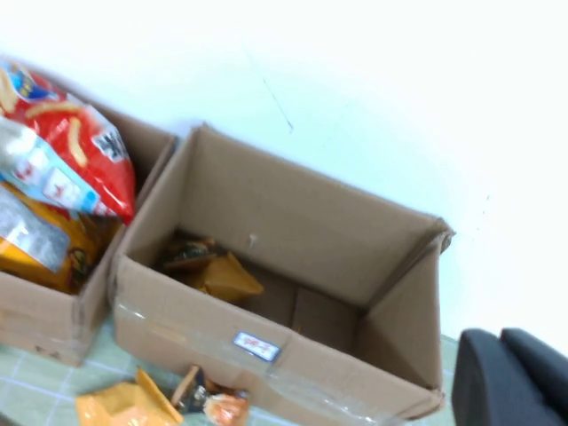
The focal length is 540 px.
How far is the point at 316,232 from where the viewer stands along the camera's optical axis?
22.22 inches

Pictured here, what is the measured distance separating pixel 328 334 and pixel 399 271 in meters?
0.122

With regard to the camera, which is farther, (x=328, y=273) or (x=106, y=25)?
(x=328, y=273)

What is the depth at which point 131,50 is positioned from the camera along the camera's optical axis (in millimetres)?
467

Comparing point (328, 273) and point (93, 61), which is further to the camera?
point (328, 273)

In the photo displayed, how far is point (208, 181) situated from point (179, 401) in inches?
8.69

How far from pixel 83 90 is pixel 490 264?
0.438 meters

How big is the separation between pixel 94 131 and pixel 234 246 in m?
0.226

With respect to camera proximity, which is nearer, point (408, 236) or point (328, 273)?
point (408, 236)

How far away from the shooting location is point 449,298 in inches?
24.58

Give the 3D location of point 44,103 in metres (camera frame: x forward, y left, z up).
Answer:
(0.448, 0.196, 0.100)

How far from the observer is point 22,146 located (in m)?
0.435

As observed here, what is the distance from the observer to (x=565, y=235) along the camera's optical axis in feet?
1.639

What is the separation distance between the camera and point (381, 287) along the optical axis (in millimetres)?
605

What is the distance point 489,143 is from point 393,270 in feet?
0.607

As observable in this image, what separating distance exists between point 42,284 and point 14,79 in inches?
6.79

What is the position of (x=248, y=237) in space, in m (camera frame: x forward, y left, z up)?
(0.609, 0.038, -0.014)

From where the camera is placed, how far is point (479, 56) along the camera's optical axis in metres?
0.383

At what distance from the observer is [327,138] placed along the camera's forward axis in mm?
479

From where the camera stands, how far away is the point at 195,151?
0.516m

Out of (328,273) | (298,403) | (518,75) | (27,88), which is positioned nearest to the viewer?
(518,75)

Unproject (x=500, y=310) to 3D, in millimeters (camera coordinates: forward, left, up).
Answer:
(616, -248, -97)

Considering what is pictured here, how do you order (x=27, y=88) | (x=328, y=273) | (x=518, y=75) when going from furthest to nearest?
(x=328, y=273)
(x=27, y=88)
(x=518, y=75)
